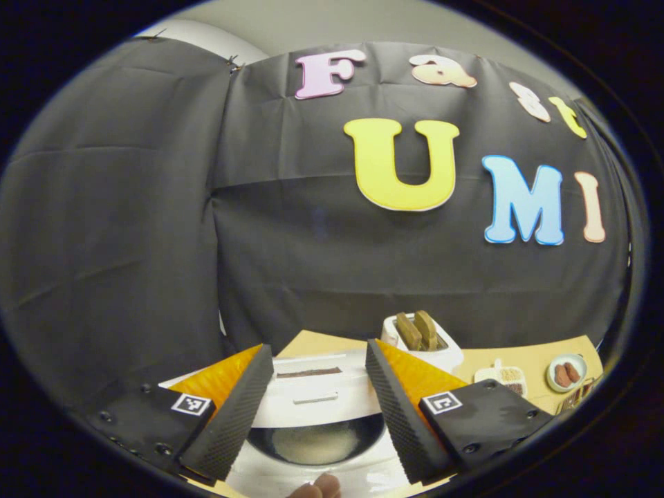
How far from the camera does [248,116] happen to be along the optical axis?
0.72 meters

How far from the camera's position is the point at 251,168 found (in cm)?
72.0

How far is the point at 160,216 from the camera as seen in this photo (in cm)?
54.6

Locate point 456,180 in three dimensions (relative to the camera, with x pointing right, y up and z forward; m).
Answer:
(0.368, 0.227, 0.547)

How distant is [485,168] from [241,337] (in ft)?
3.85

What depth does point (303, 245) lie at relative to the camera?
706mm

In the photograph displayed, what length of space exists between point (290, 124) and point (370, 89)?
1.072 feet

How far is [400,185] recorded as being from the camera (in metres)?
0.60

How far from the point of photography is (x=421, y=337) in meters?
0.40

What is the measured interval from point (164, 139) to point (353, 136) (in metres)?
0.65

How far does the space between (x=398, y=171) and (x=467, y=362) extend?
687mm

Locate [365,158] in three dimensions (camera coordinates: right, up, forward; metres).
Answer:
(0.104, 0.309, 0.607)

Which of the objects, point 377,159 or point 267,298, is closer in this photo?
point 377,159

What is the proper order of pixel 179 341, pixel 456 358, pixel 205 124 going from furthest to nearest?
pixel 205 124 > pixel 179 341 > pixel 456 358

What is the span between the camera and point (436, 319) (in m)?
0.63

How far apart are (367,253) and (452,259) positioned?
0.865 ft

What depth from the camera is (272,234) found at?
2.391 ft

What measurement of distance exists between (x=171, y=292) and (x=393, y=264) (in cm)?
72.9

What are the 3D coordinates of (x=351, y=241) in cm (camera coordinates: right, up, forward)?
(6.0, 2.5, 66.7)

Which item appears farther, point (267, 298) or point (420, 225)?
point (267, 298)

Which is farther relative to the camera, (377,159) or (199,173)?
(199,173)

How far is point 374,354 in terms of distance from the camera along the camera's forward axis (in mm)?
135

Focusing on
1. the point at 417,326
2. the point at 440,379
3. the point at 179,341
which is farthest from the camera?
the point at 179,341
